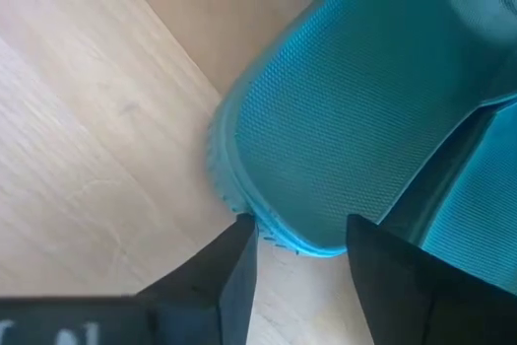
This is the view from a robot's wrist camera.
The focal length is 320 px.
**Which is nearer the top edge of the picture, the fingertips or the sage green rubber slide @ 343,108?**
the sage green rubber slide @ 343,108

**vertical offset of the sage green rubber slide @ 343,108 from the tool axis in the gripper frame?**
34mm up

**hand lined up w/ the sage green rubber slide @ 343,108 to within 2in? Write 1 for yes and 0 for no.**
1

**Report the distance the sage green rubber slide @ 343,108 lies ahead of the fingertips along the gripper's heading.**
49mm

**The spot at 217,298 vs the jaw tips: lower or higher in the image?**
lower

